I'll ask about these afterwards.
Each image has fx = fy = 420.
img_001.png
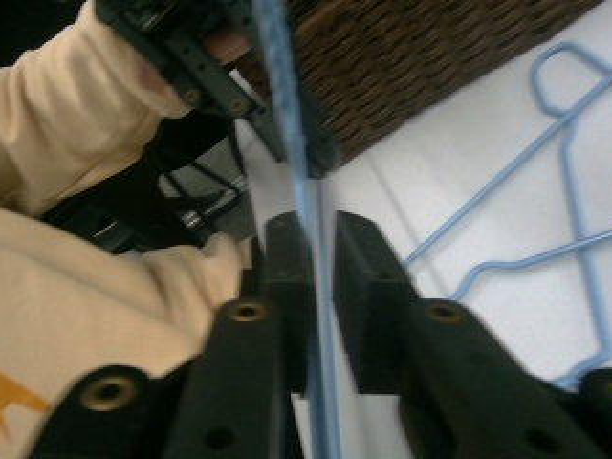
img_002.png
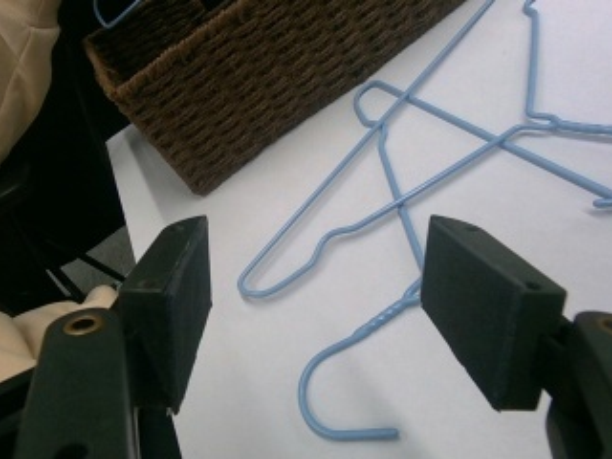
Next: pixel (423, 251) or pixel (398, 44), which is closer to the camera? That would be pixel (423, 251).
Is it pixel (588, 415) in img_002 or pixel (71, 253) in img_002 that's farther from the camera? My answer is pixel (71, 253) in img_002.
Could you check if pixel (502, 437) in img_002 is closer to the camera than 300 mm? Yes.
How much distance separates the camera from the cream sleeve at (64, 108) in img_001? It's about 332 mm away.
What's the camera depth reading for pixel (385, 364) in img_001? It's 80 mm away.
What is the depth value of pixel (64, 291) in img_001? I'd say 341 mm.
